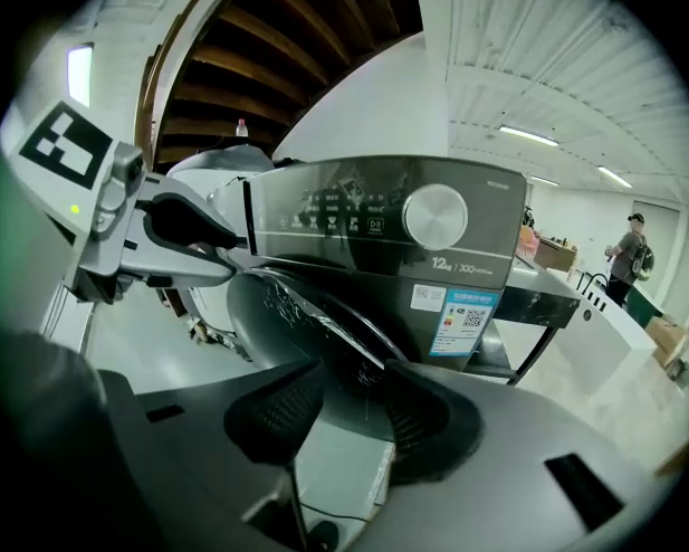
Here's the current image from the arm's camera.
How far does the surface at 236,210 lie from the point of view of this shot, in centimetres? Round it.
approx. 28 centimetres
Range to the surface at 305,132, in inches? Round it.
approx. 59 inches
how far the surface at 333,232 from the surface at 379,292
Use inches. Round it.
approx. 4 inches
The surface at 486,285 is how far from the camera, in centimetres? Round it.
approx. 16 centimetres
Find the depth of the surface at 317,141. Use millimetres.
approx. 1511 millimetres
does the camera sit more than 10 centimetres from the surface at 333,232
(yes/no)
yes
